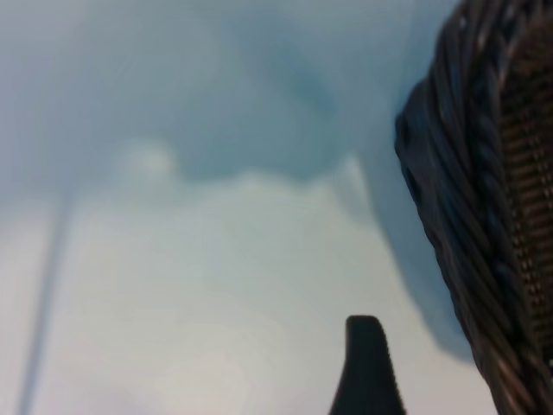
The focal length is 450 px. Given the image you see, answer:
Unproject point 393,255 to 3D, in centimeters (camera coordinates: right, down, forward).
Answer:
(5.3, 2.8, 21.5)

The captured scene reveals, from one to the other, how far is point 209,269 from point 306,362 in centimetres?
6.5

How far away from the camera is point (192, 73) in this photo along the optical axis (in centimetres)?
19.2

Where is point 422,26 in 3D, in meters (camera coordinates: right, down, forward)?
(0.066, -0.080, 0.212)

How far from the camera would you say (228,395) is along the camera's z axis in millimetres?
210

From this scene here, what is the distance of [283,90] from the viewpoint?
20.1 cm

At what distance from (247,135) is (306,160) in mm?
29

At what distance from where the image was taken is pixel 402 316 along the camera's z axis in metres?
0.220

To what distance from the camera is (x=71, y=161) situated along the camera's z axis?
0.185m

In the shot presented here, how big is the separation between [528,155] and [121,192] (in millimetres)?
193

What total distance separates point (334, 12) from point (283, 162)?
7.2cm

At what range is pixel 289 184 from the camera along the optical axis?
0.204 metres

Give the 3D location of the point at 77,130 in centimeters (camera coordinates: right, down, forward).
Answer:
(-8.4, -2.7, 18.5)

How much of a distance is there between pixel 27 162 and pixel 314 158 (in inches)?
4.71

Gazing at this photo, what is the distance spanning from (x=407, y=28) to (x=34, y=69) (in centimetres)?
16.2

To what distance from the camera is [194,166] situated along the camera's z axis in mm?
195

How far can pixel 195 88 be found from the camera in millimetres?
193

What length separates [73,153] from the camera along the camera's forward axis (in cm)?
18.5
